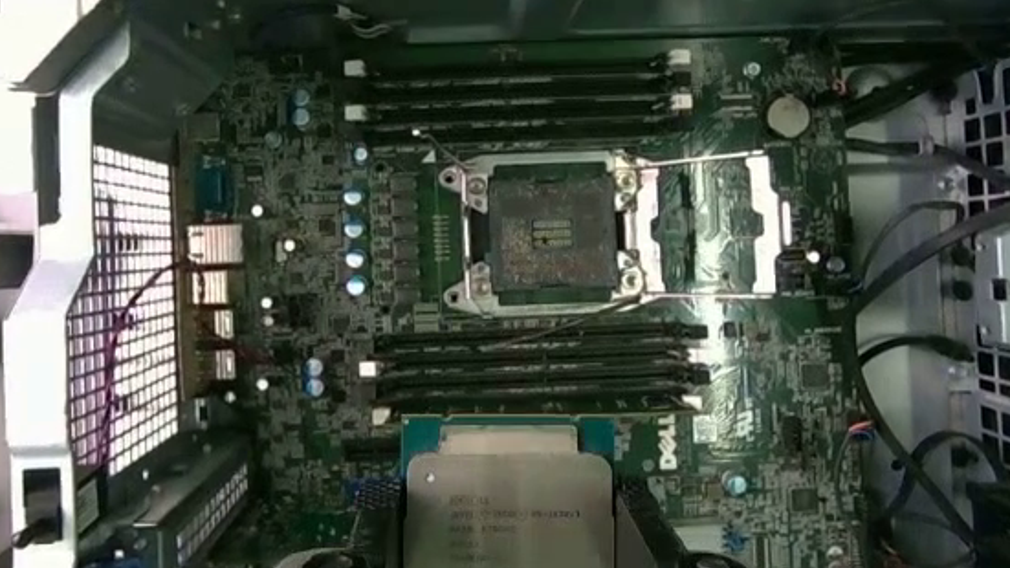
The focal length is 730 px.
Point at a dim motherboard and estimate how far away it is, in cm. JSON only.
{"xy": [554, 229], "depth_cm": 34.0}
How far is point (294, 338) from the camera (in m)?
0.338
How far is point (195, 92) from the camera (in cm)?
27.7
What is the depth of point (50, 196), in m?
0.206
